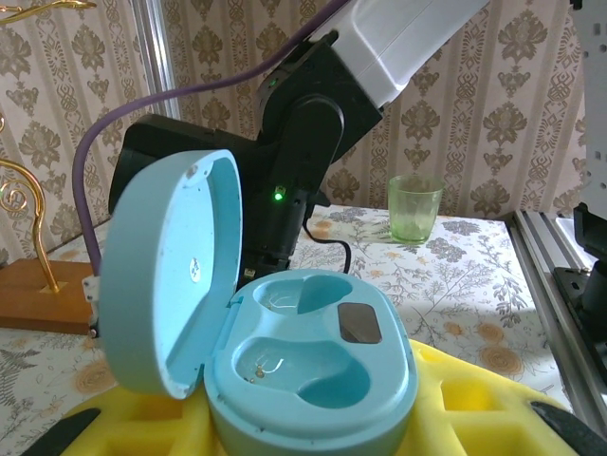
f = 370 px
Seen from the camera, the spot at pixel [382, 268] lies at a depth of 52.5 cm.
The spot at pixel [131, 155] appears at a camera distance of 21.5 cm.
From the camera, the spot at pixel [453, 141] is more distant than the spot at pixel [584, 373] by 31.5 cm.
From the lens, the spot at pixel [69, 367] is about 37.3 cm away.
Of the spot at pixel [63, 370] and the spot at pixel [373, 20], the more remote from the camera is the spot at pixel [63, 370].
